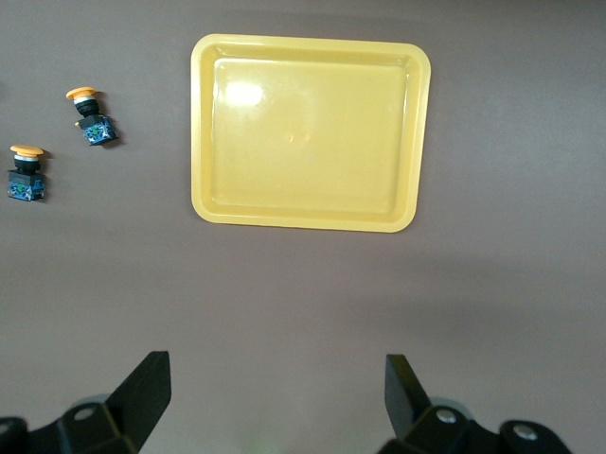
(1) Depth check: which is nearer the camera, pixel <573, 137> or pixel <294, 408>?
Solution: pixel <573, 137>
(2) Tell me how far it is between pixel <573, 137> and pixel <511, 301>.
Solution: 26.5cm
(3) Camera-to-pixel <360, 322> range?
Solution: 59.7cm
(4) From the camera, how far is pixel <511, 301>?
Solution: 58.5cm
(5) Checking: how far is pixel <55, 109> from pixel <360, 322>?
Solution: 57.9cm
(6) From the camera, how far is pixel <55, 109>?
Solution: 55.3cm
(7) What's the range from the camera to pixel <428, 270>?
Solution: 58.0cm
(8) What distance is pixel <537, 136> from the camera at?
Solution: 54.0cm
